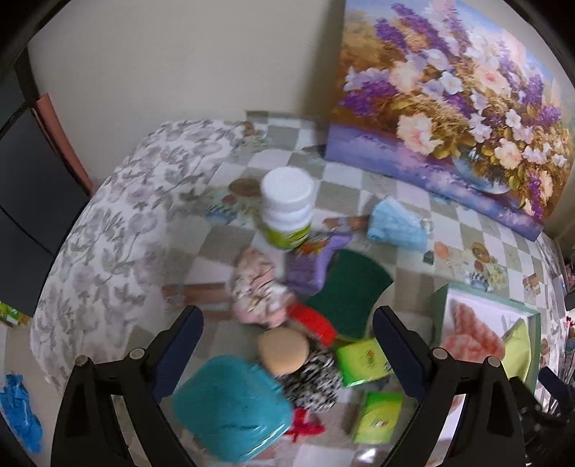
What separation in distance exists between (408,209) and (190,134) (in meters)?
0.488

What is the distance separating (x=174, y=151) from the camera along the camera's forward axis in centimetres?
40.8

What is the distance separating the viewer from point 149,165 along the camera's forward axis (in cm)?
39.0

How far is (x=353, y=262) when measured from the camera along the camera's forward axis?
248 millimetres

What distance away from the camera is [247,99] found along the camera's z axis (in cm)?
41.6

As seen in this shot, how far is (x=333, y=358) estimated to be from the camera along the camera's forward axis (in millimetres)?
206

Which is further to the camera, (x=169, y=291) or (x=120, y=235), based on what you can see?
(x=120, y=235)

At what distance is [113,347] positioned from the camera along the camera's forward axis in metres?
0.214

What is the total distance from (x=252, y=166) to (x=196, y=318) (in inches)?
12.67

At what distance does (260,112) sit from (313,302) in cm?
36.9

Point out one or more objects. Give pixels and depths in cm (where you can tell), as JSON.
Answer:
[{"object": "blue face mask", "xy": [395, 225], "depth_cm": 27.6}, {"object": "teal sponge", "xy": [230, 406], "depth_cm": 12.6}, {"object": "flower painting", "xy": [449, 90]}, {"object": "purple cloth", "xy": [309, 269], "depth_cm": 23.6}, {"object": "white-capped bottle", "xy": [288, 208], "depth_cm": 20.7}, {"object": "green scouring sponge", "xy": [345, 287], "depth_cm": 23.3}]

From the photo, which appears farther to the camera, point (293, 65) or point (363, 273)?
point (293, 65)

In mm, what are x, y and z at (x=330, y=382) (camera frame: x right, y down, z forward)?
(42, 129, 179)

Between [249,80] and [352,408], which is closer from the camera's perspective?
[352,408]

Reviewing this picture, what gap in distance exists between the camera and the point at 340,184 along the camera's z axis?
0.345 m

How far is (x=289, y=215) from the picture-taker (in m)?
0.217

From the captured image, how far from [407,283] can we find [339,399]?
17.0cm

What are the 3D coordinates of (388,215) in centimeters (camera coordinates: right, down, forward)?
(14.4, -4.5, 28.7)
